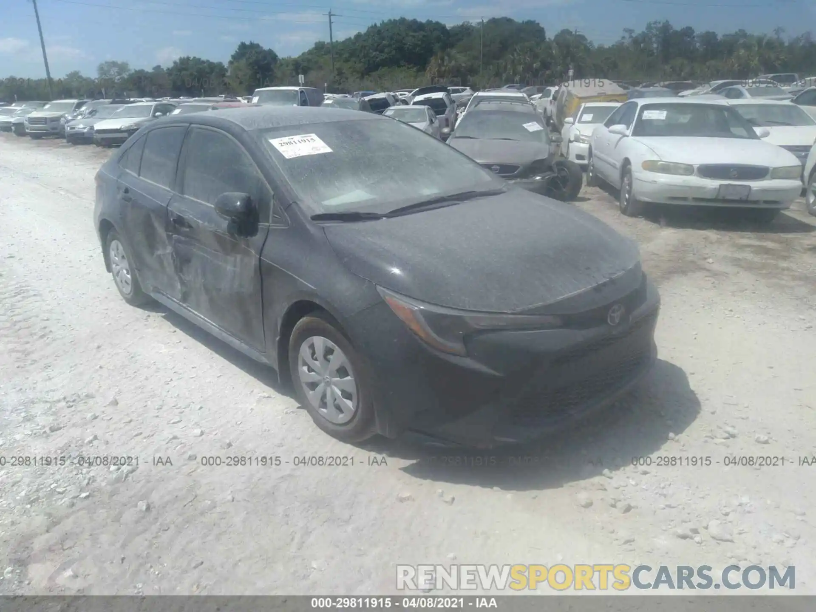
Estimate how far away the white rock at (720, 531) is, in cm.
305.3
